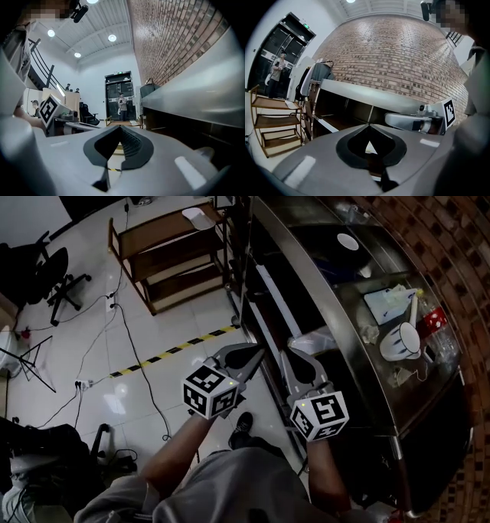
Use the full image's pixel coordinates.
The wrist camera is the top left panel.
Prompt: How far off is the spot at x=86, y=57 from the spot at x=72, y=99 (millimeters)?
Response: Around 4930 mm.

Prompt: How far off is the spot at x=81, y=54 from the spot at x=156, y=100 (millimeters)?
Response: Around 6895 mm.

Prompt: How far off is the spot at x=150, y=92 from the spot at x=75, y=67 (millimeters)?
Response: Around 6789 mm.

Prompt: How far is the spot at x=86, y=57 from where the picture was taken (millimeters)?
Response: Roughly 4726 mm.

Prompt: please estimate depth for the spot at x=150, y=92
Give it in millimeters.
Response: About 1040 mm from the camera.

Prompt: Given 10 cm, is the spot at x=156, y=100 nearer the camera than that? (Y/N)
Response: N

